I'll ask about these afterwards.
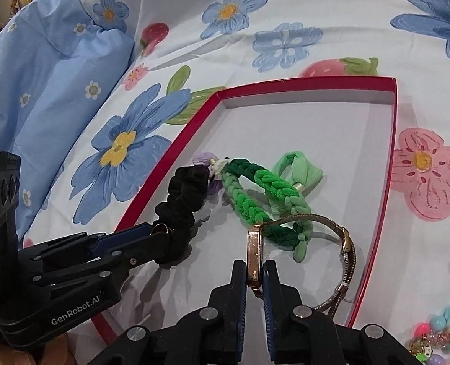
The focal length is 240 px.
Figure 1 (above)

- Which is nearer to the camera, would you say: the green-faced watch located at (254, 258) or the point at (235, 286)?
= point at (235, 286)
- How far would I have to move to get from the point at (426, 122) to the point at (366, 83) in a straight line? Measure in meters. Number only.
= 0.063
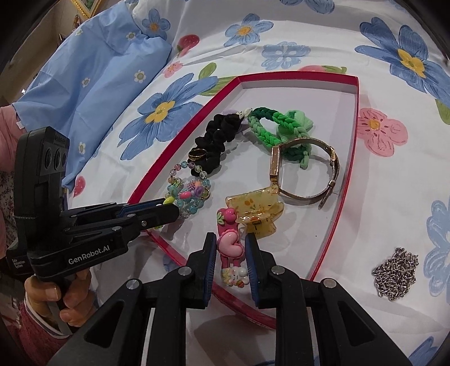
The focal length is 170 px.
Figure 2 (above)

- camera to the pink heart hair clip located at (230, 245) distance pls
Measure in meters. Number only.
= 0.121
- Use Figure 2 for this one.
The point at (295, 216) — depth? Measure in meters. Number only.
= 0.130
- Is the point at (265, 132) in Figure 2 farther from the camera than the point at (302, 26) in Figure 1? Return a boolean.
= False
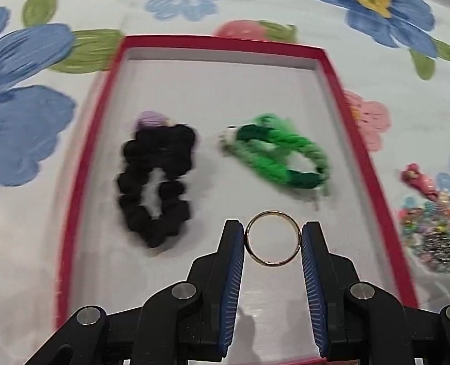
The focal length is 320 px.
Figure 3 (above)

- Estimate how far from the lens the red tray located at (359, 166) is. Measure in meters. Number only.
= 0.237
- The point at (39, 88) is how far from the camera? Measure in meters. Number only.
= 0.249
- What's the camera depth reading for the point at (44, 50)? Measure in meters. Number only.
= 0.270
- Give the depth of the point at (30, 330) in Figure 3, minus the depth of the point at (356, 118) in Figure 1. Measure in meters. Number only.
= -0.025
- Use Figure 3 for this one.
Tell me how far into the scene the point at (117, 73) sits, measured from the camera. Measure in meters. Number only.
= 0.274
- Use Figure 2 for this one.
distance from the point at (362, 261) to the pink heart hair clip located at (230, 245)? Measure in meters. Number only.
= 0.101
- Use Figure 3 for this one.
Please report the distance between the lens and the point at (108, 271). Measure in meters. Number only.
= 0.188
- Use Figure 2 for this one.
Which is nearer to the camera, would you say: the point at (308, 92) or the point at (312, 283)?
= point at (312, 283)
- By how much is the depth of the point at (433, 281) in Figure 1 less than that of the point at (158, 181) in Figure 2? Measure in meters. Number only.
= 0.135
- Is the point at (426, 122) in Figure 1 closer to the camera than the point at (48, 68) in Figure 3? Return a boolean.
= True
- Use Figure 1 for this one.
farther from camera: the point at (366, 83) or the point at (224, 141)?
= point at (224, 141)
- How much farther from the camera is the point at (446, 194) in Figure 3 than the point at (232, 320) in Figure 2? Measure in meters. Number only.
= 0.154
